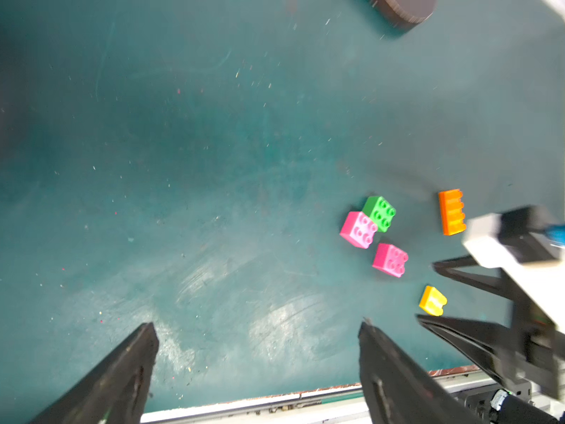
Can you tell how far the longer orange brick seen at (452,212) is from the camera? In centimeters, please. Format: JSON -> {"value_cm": 39.5}
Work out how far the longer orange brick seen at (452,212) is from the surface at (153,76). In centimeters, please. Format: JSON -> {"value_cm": 44.2}
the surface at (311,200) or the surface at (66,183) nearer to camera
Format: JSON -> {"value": "surface at (66,183)"}
